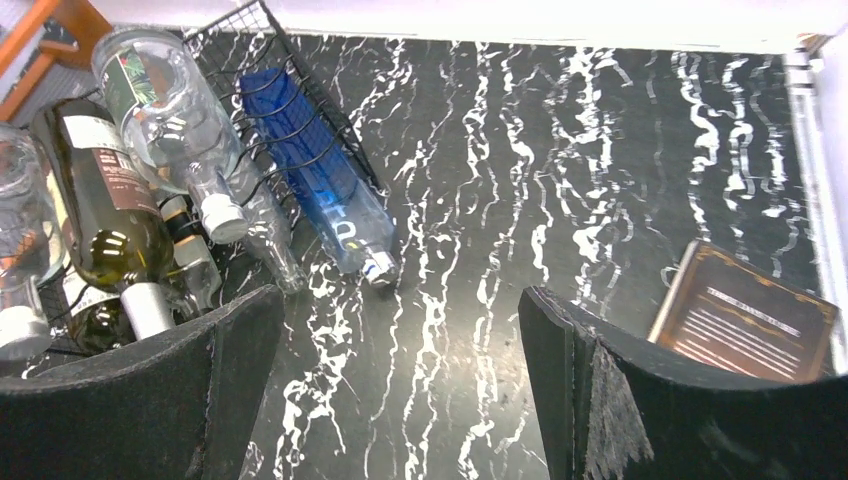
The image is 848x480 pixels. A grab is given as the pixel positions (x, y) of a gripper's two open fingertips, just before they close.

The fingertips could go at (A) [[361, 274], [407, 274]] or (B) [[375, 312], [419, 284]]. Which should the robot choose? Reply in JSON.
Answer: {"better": "A", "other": "misses"}

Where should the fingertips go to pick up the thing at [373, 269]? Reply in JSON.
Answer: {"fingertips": [[361, 287], [405, 261]]}

